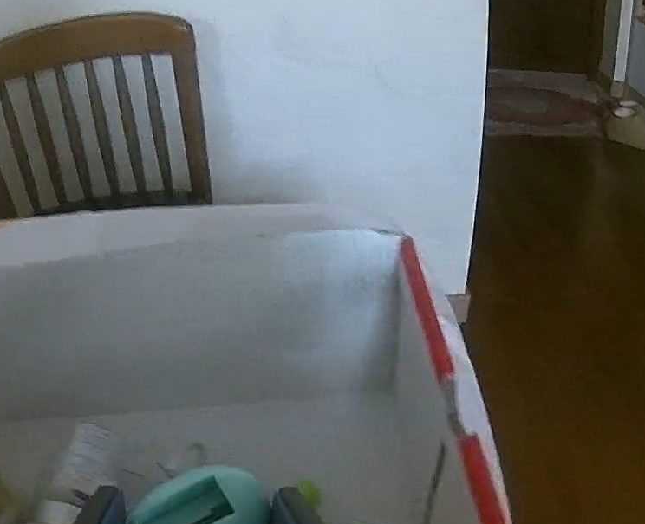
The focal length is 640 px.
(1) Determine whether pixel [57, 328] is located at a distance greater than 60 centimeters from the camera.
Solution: No
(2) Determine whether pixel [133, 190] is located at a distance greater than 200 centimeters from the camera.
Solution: No
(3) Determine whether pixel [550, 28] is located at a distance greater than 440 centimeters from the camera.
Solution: No
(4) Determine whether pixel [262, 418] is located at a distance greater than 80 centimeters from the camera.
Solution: No
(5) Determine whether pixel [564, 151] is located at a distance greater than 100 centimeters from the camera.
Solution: Yes
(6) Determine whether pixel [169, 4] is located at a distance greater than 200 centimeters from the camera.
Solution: No
